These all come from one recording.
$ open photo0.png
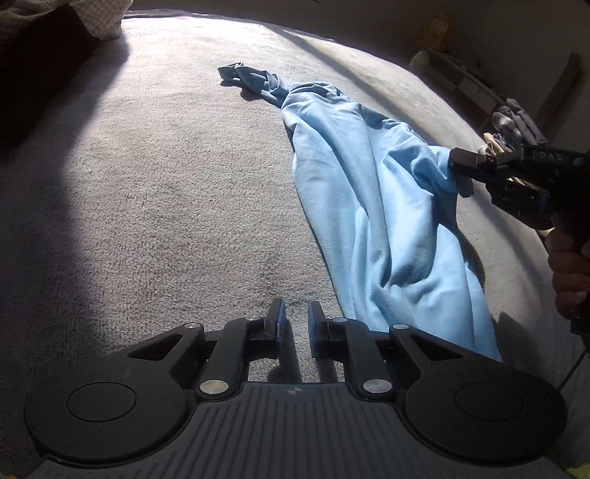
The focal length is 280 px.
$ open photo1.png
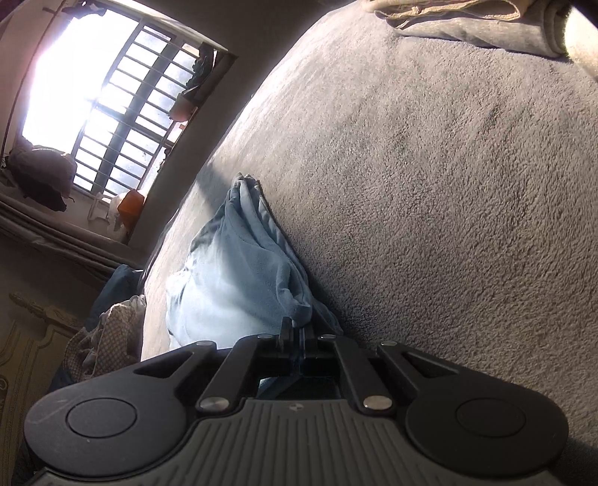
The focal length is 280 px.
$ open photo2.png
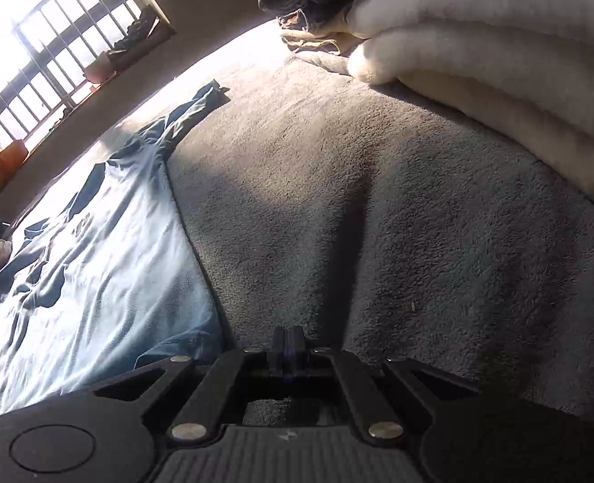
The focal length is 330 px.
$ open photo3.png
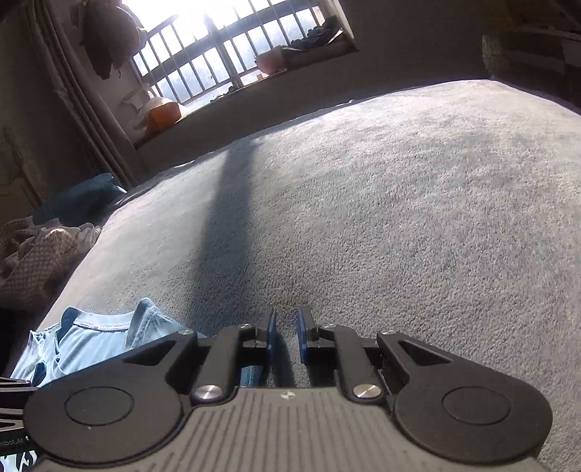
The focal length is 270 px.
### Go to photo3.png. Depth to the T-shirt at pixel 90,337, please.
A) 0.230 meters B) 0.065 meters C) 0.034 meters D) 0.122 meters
A)

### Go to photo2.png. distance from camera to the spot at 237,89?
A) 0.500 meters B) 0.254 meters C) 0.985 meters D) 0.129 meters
A)

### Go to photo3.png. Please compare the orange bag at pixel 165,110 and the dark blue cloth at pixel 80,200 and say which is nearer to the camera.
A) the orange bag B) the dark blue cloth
B)

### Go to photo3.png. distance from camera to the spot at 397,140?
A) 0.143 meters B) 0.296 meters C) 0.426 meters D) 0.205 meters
B)

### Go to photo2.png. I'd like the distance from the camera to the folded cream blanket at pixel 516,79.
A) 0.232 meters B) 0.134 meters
B)

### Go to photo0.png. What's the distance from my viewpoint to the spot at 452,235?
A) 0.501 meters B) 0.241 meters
B)

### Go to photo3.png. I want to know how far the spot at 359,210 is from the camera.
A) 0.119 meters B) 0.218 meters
B)

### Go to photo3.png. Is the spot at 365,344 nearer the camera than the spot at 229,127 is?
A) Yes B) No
A)

